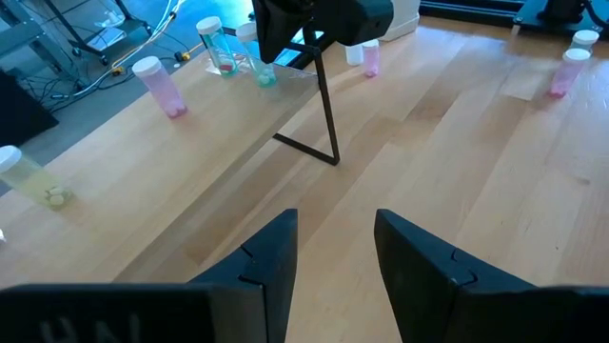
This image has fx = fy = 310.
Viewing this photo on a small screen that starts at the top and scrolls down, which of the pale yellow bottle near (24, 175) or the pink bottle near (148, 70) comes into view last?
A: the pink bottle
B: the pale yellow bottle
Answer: B
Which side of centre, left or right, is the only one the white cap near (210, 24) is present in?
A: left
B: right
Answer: A
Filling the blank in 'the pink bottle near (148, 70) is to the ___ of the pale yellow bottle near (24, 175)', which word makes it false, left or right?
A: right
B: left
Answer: B
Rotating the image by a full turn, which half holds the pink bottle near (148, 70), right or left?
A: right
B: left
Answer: B
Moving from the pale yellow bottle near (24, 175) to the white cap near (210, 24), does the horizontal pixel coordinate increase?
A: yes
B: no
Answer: A
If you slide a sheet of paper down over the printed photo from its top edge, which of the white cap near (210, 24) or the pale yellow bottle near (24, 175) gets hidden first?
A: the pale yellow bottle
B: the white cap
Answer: B
